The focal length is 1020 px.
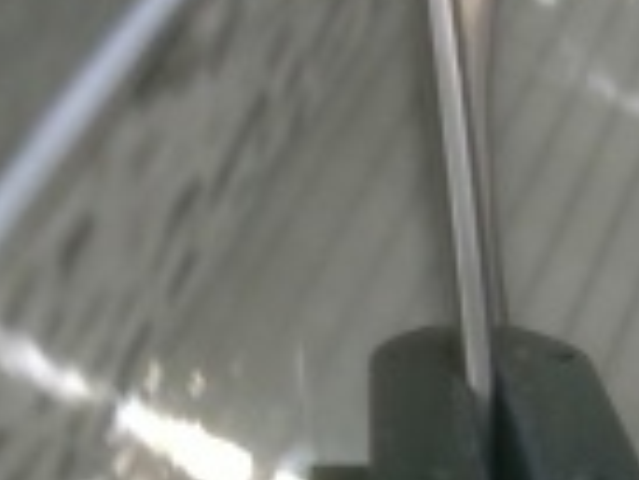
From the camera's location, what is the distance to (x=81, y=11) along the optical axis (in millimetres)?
215

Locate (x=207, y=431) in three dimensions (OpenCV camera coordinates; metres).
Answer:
(-0.021, 0.037, 0.191)

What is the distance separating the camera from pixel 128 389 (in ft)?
0.639

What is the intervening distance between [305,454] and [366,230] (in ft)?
0.161

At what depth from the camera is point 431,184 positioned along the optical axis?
0.714 feet

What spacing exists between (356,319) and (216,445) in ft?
0.123

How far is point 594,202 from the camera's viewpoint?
218 millimetres

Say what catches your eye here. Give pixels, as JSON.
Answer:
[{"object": "thin metal rod", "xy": [450, 81]}]

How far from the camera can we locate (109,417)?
0.630 feet

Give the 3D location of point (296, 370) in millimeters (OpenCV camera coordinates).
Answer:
(-4, 26, 198)

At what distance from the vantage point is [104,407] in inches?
7.59

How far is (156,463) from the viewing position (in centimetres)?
18.8

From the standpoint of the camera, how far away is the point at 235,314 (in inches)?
7.96

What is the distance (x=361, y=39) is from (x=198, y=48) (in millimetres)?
86
